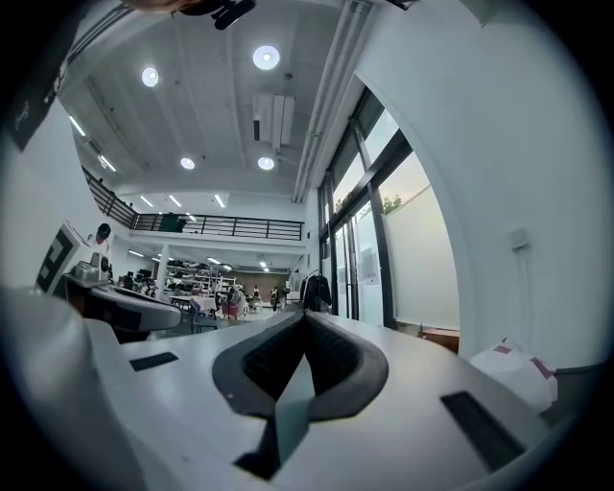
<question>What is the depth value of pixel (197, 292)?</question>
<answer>4025 mm</answer>
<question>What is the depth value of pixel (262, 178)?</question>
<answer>5636 mm</answer>
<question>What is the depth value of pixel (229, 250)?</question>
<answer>4945 mm</answer>
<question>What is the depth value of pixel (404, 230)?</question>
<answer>1387 mm</answer>
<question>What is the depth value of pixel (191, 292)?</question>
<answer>4040 mm</answer>
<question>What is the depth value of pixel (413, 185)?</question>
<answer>1262 mm</answer>
